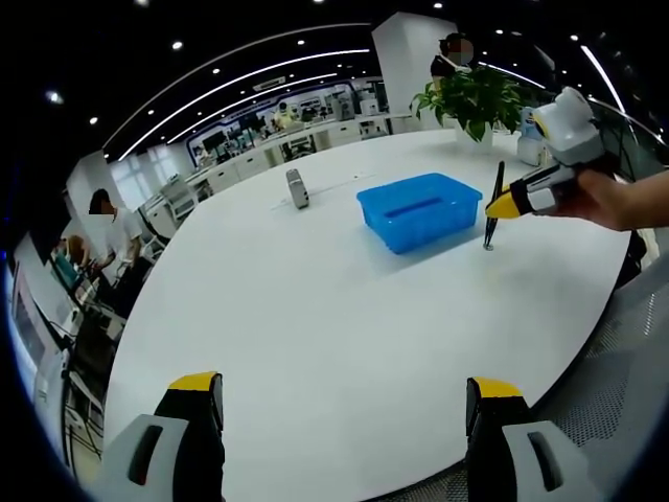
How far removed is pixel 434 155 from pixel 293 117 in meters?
5.029

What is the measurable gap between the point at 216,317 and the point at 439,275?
30.7 cm

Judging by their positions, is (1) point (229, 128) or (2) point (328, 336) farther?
(1) point (229, 128)

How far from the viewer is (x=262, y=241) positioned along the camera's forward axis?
404mm

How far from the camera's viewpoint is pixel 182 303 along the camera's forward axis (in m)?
0.321

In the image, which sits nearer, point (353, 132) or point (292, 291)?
point (292, 291)

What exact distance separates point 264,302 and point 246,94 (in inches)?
238.37

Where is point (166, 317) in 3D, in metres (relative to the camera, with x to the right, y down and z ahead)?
(-0.335, 0.087, 0.303)

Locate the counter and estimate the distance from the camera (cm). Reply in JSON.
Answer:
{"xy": [315, 294], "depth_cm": 26.9}

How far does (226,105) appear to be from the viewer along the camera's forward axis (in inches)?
146.73

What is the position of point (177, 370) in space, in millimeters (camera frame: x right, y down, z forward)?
(-234, 139, 214)

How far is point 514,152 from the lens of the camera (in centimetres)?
58.1

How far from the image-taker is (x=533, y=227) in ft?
0.874

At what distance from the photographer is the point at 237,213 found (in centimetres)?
56.9

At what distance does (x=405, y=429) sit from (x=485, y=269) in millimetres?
204

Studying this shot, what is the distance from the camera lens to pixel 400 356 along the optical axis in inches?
7.37

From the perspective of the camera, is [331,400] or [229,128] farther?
[229,128]

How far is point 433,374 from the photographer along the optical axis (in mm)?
166
